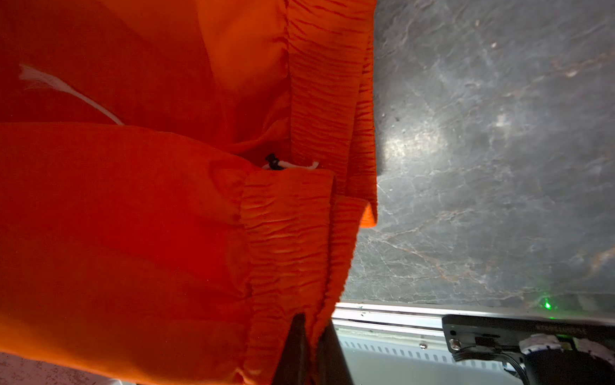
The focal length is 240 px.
Estimate the distance between the camera and pixel (565, 100). In mm, please. Tell me briefly.
Answer: 129mm from the camera.
does the camera sit more than 100mm from pixel (401, 274)
Answer yes or no.
Answer: yes
Next: pixel (278, 48) or pixel (394, 203), which is closer to the camera? Answer in a sentence.
Answer: It looks like pixel (278, 48) is nearer.
Tell me the distance between the camera and pixel (582, 47). In mm, please. Answer in a sentence.
Answer: It's roughly 115mm from the lens.
Based on this photo, what's the distance between pixel (394, 203) and pixel (501, 112), in mm? Answer in a sentence.
Answer: The distance is about 92mm.
What distance is pixel (456, 35) from the camera at, in mm? Tell me briefly.
Answer: About 127mm.
